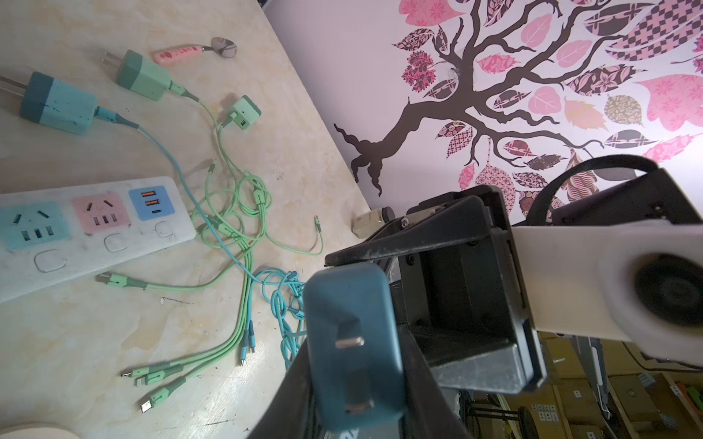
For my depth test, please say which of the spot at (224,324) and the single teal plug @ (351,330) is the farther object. That's the spot at (224,324).
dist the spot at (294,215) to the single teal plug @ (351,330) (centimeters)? About 43.2 cm apart.
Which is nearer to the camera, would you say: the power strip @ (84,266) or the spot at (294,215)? The power strip @ (84,266).
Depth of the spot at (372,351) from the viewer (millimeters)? Somewhere near 72 mm.
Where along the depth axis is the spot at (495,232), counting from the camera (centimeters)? 12.8 cm, roughly.
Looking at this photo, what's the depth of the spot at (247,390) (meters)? 0.317 m from the camera.
